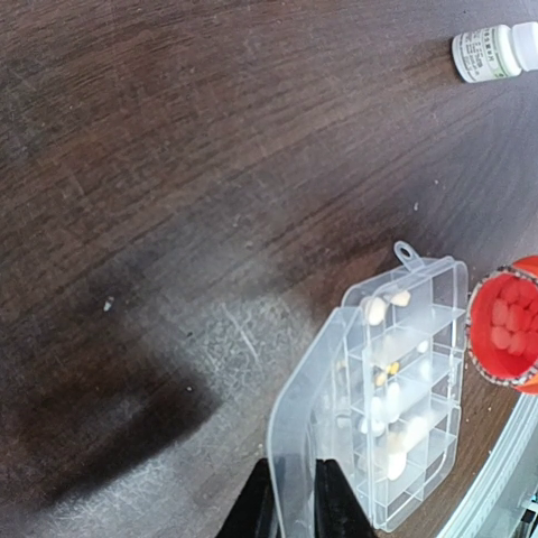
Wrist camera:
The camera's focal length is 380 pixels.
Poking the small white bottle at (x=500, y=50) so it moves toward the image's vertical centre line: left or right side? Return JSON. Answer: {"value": "right"}
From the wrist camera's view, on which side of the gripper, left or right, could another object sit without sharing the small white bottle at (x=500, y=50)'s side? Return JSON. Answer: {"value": "left"}
